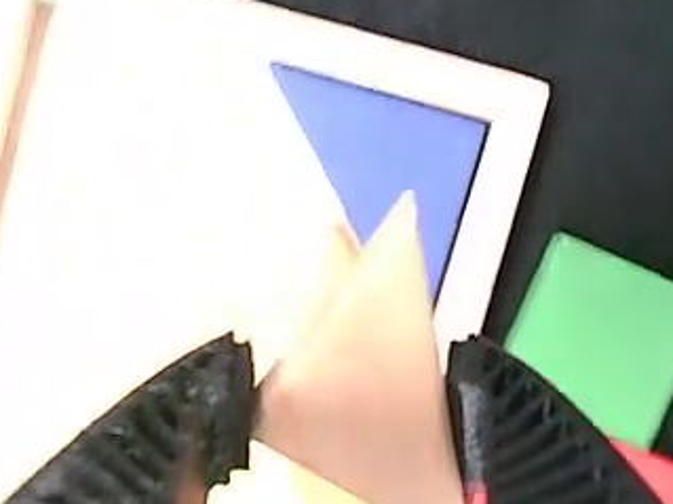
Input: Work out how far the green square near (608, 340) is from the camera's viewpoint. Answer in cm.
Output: 21 cm
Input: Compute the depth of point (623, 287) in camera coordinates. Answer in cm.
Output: 21 cm
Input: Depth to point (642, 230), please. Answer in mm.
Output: 212 mm
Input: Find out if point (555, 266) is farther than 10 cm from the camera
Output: yes
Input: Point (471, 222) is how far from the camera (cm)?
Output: 21 cm
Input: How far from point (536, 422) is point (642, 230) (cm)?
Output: 11 cm
